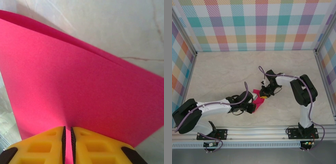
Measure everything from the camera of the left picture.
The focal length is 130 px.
the paper at column 71, row 78 distance (gripper tips)	1.8 inches.
